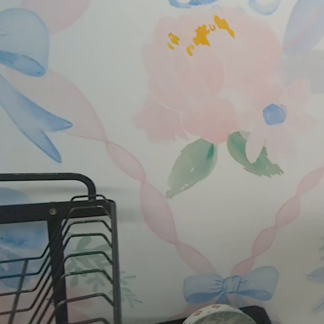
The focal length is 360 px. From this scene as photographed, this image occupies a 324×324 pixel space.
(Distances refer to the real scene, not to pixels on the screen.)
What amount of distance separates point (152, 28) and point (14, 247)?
307 millimetres

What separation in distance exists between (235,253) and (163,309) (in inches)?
5.27

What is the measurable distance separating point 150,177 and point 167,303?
0.631 ft

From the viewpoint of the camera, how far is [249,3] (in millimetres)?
403

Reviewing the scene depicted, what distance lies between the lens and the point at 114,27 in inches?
16.90

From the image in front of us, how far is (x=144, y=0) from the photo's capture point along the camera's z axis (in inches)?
16.40

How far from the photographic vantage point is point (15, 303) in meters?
0.500

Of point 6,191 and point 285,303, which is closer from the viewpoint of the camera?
point 6,191

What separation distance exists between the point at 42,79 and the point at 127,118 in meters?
0.090

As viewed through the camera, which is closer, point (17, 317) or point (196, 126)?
point (196, 126)

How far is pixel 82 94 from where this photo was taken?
0.458 m

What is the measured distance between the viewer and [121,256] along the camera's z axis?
20.94 inches

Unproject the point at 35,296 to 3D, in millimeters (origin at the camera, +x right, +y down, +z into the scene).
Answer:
(-154, 168, 560)

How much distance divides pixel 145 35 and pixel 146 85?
0.168 ft

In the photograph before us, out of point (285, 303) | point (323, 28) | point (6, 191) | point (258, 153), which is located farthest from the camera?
point (285, 303)

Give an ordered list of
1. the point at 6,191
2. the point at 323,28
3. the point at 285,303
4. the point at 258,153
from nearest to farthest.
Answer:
1. the point at 323,28
2. the point at 258,153
3. the point at 6,191
4. the point at 285,303

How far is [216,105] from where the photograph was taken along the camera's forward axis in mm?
447

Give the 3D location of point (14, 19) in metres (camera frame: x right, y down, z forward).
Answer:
(-0.134, -0.132, 0.438)

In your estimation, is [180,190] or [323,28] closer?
[323,28]

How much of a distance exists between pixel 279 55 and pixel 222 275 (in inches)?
12.09

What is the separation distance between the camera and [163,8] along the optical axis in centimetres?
41.6

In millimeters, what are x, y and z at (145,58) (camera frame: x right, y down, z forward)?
(-13, -107, 438)

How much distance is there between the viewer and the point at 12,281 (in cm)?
55.3
